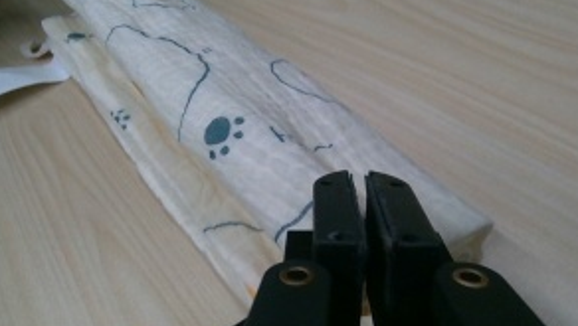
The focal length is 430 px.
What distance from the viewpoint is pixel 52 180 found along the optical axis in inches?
8.78

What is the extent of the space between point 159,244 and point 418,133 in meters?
0.118

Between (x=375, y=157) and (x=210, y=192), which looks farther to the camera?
(x=210, y=192)

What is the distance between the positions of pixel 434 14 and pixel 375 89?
0.190ft

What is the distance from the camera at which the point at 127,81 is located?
23.8 cm

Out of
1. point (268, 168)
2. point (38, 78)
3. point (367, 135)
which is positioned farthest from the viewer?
point (38, 78)

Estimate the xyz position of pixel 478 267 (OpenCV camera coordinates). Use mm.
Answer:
(32, 18, 70)

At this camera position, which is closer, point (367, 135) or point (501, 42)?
point (367, 135)

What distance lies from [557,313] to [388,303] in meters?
0.086

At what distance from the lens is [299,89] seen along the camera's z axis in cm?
18.7

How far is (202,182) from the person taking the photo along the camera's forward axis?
0.187 meters

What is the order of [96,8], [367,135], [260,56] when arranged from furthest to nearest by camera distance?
[96,8]
[260,56]
[367,135]

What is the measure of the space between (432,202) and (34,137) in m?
0.225

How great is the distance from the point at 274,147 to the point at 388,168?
0.039 metres

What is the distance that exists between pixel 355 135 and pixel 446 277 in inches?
3.89

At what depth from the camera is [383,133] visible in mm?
184

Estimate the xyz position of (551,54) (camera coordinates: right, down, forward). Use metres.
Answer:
(0.116, -0.048, 0.184)

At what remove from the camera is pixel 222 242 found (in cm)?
16.7

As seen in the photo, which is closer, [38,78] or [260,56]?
[260,56]

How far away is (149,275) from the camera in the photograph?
174 mm

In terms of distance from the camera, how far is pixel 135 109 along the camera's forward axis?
22.4cm

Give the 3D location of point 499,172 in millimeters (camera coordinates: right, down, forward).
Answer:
(80, 4, 157)

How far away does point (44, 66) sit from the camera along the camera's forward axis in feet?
0.943
